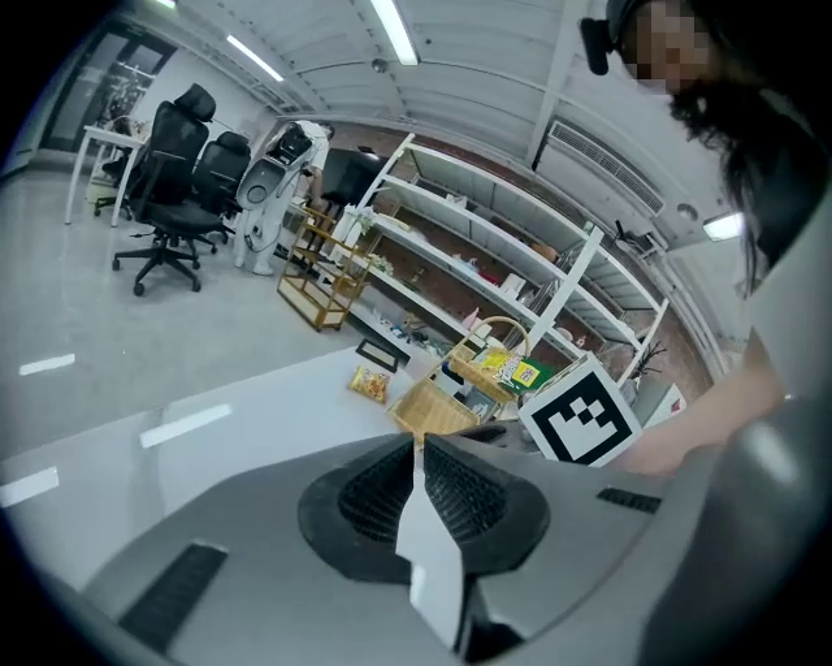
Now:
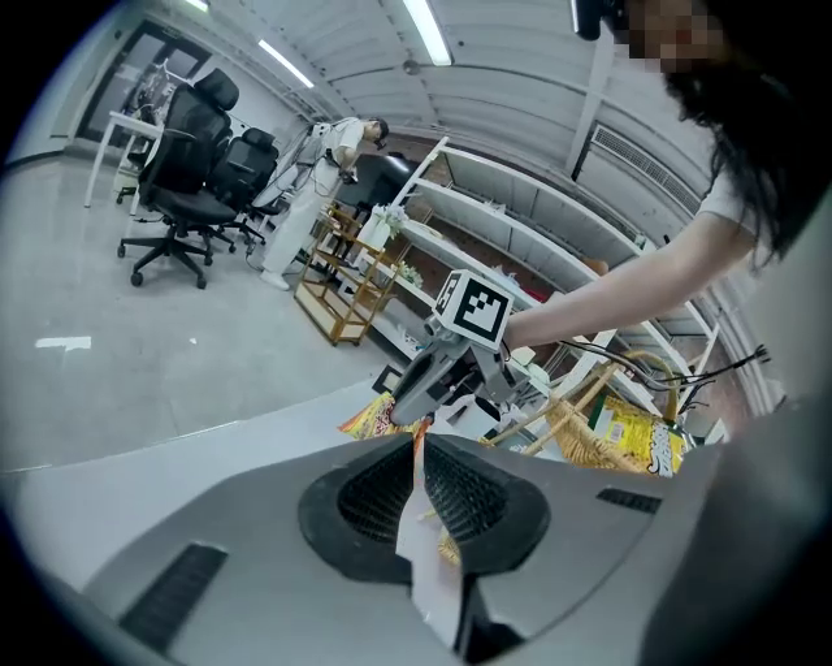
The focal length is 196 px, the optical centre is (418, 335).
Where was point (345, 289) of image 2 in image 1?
[323, 280]
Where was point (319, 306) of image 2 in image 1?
[301, 297]
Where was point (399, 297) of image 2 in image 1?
[373, 284]
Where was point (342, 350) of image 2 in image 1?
[325, 335]
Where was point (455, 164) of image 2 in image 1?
[420, 160]
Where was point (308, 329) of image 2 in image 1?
[294, 319]
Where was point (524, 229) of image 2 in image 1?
[481, 222]
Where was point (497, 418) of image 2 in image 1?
[461, 383]
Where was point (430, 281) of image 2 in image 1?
[400, 268]
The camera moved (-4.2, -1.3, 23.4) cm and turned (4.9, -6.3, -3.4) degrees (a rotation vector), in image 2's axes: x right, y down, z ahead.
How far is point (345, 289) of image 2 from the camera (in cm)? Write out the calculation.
In image 1: (323, 280)
Lens distortion: small
With the camera's turn undone = (323, 280) rotated by (-4.9, 6.3, 3.4) degrees = (353, 295)
Disparity in x = 353 - 345 = 8 px, too small to triangulate
Depth ~ 178.9 cm
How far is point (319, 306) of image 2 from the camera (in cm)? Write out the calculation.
In image 1: (301, 297)
Lens distortion: too large to triangulate
Depth ~ 128.8 cm
